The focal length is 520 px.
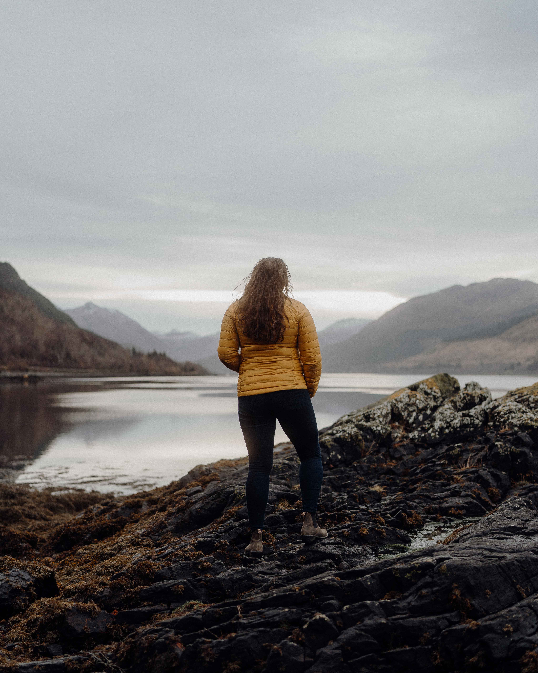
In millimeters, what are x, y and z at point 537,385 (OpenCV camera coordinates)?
(5252, 963, 10086)

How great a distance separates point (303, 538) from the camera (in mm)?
5156

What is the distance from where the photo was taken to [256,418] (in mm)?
4953

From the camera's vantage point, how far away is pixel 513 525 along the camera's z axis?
5.16 metres

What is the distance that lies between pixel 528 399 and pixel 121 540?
7.50 metres

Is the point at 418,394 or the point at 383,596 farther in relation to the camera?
the point at 418,394

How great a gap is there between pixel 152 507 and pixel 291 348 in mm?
4853

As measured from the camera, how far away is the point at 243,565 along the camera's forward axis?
497 cm

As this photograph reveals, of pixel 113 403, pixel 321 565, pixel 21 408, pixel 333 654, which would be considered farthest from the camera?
pixel 113 403

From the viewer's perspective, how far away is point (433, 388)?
11445 millimetres

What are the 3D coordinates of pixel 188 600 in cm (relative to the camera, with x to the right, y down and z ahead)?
(-71, 232, 453)

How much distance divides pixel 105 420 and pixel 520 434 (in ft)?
84.9

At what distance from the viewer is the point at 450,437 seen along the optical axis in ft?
31.4

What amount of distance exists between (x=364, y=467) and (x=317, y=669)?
5.45m

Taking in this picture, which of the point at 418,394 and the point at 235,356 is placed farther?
the point at 418,394

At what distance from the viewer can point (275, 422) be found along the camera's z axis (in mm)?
5223

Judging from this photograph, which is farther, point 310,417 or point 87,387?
point 87,387

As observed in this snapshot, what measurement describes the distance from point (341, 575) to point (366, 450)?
17.9 feet

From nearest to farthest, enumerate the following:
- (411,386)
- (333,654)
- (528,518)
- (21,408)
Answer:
(333,654) → (528,518) → (411,386) → (21,408)

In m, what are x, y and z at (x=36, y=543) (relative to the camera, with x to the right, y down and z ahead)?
(-3.68, 3.28, 8.16)

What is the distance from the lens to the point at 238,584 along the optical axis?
458cm

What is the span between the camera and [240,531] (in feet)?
18.7

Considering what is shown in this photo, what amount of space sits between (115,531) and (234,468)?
7.54 ft
